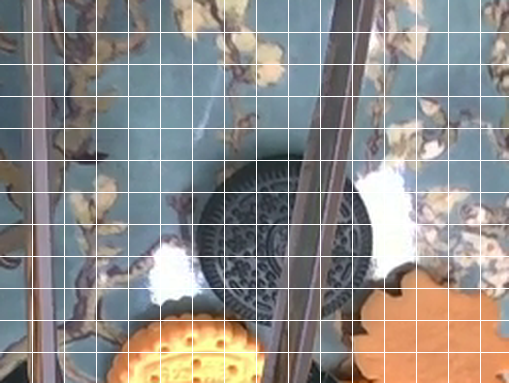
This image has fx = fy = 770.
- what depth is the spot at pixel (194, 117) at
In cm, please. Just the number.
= 20
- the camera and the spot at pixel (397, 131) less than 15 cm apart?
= Nope
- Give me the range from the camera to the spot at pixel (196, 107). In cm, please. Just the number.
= 20
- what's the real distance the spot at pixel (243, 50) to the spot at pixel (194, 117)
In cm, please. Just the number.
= 2
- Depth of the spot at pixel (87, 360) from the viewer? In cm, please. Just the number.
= 21
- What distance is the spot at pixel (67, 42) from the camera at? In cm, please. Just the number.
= 19
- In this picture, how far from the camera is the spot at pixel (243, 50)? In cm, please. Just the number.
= 20
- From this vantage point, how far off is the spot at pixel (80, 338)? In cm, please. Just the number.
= 21
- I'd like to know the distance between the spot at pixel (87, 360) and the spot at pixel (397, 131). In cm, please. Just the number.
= 11
